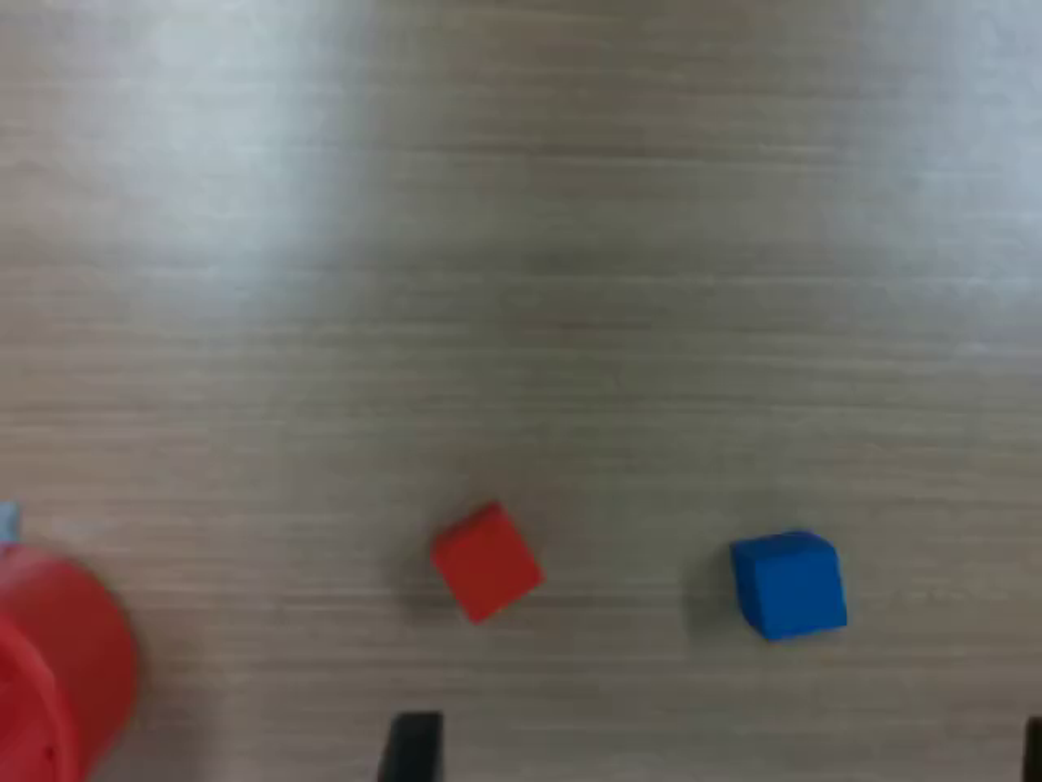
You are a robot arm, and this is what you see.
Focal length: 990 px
(1) Turn the picture upside down. Is the red cup now to the right or left of the blue cube at (787, 574)?
Solution: Right
(2) After swapping the red cup with the blue cube at (787, 574), is the blue cube at (787, 574) on the right or left side of the red cup, as seen by the camera?
Solution: Left
